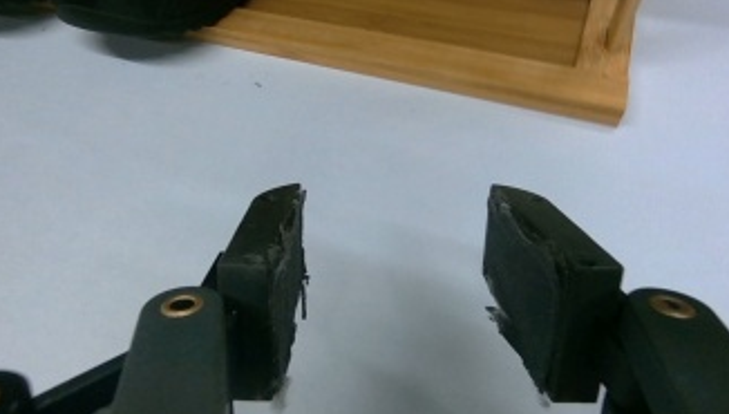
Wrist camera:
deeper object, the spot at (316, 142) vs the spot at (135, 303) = The spot at (316, 142)
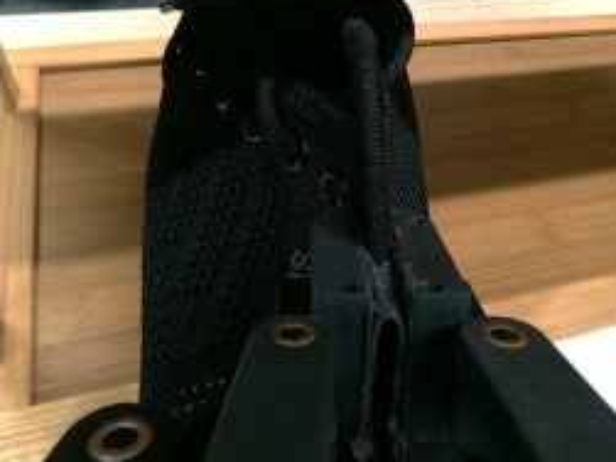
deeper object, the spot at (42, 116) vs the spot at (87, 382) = The spot at (42, 116)
